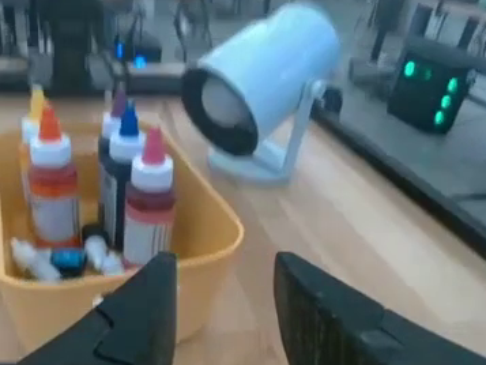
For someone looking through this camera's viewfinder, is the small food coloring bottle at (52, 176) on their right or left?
left
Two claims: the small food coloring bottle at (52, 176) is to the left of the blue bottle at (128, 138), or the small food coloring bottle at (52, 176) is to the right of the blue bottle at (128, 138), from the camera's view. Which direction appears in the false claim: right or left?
right
